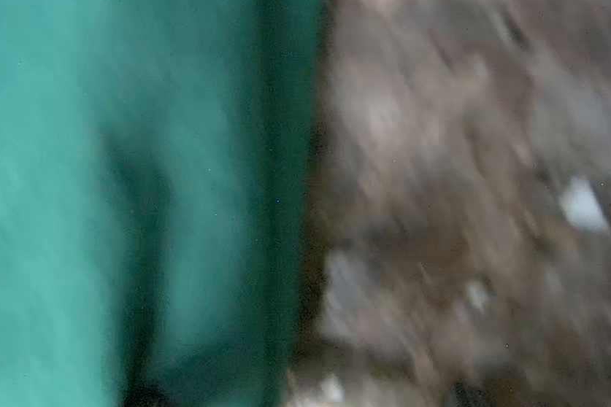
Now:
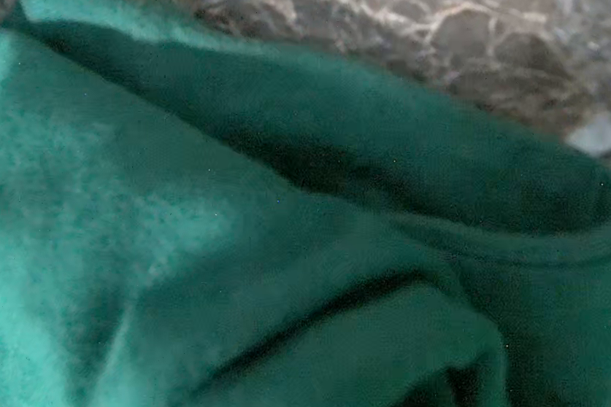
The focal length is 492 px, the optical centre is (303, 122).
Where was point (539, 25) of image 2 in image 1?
moved
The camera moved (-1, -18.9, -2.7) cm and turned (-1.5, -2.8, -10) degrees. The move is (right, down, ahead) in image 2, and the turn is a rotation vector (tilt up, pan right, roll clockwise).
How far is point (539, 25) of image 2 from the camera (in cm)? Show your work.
Match in image 1: it moved, so can't triangulate
Estimated depth ≈ 8.2 cm
